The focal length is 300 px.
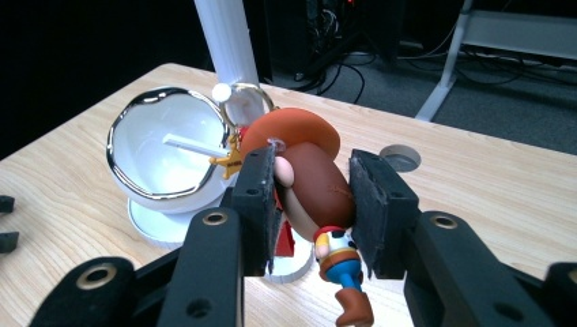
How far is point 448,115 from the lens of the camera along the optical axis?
54.04 inches

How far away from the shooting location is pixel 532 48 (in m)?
1.207

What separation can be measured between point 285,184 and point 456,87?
1.710 metres

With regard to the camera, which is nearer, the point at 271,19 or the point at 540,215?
the point at 540,215

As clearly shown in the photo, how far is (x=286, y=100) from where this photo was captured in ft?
1.602

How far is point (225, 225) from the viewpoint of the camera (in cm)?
6.7

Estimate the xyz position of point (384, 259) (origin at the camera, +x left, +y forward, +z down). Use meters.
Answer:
(-0.026, 0.080, 0.026)

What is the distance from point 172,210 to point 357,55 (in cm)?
183.2

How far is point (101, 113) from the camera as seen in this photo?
53.9cm

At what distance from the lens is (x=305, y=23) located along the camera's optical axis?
4.727 ft

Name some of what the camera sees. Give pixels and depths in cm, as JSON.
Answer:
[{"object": "cowboy figure keychain", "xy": [309, 184], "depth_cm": 9.7}]

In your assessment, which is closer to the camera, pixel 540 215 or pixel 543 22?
pixel 540 215

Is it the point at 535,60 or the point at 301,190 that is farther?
the point at 535,60

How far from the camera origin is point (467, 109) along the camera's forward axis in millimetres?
1382

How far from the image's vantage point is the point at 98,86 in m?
0.980

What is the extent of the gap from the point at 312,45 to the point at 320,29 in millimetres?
112

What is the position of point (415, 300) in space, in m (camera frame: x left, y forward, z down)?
(-0.031, 0.071, 0.033)

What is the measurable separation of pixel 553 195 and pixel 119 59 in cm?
118.6
